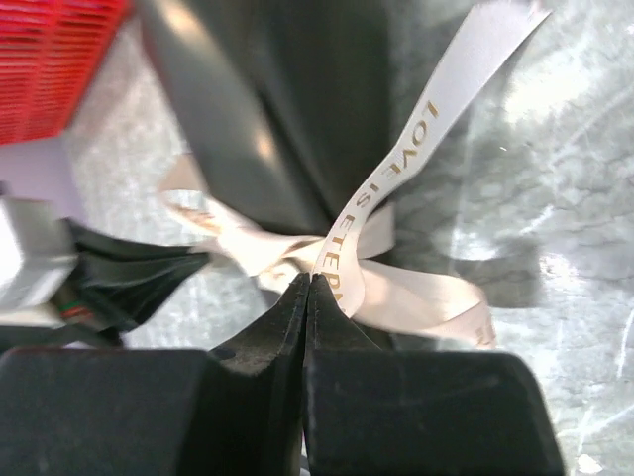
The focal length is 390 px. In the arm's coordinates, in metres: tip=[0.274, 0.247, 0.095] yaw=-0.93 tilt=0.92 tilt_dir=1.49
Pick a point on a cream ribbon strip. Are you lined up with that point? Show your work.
Cream ribbon strip: pixel (388, 297)
Spot straight below the gripper: (349, 267)
Gap right in the picture ≈ 0.011 m
Gap up in the picture ≈ -0.016 m
Picture right, in the arm's axes = (cos(yaw), sin(yaw)) = (cos(-0.93), sin(-0.93)) = (0.598, -0.802)
Picture up, in the arm's axes = (-sin(yaw), cos(yaw)) = (0.802, 0.598)
Move = gap right × picture right + gap up × picture up = 0.011 × (0.598, -0.802) + (-0.016) × (0.802, 0.598) = (-0.006, -0.018) m
Goal = tip + move = (0.274, 0.247) + (-0.006, -0.018) = (0.268, 0.229) m
Length of the move = √((-0.006)² + (-0.018)²) = 0.019 m
Lined up (within 0.02 m)? 0.019 < 0.02, so yes
